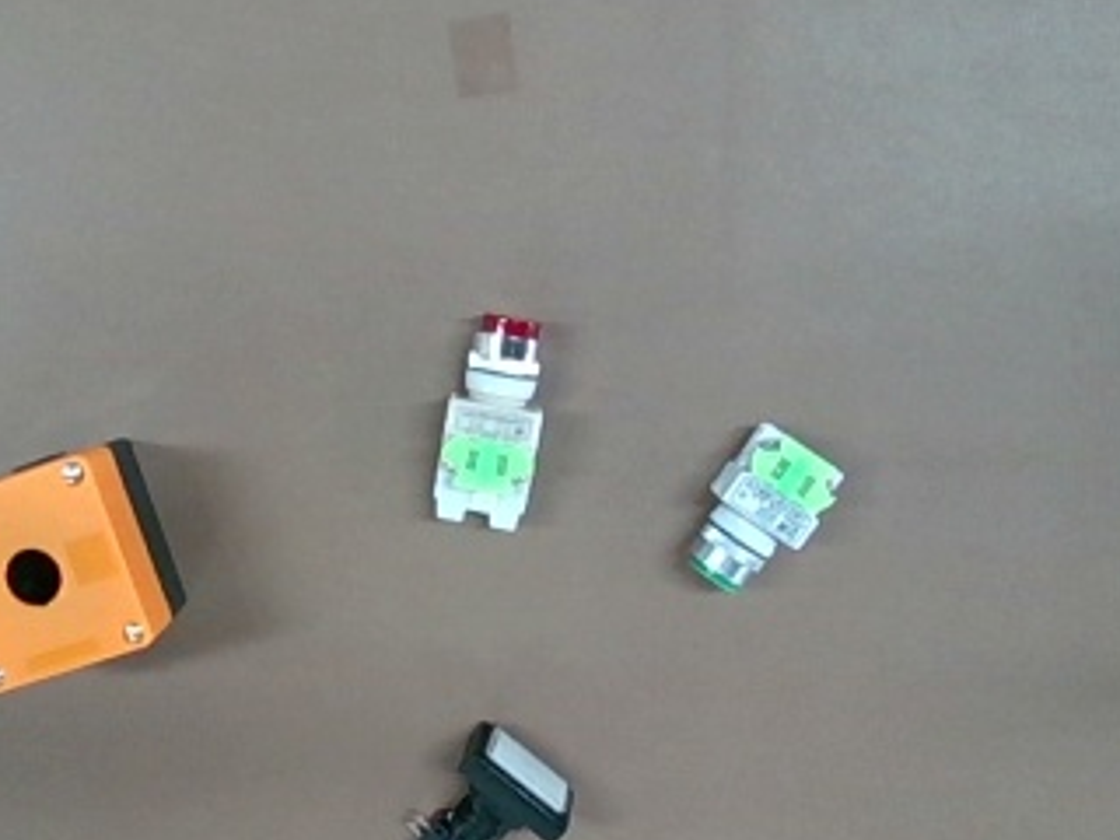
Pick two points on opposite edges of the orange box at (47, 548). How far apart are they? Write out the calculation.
Physical span: about 7.7 cm
Edge pixels: (18, 469), (89, 663)
Span in pixels = sqrt((89 - 18)^2 + (663 - 469)^2) = 207 px
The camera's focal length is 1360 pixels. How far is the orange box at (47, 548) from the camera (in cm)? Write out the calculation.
Depth = focal length * physical span / span in pixels = 1360 * 7.7 / 207 = 50.6 cm
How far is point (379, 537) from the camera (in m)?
0.561
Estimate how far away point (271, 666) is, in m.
0.574
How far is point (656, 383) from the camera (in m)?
0.543
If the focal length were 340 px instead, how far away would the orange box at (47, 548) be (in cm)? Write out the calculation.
Depth = focal length * physical span / span in pixels = 340 * 7.7 / 207 = 12.6 cm
